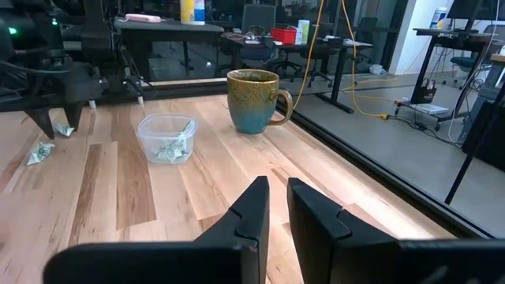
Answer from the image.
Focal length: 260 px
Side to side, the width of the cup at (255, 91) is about 4.8 inches.
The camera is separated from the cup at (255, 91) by 18.3 inches.
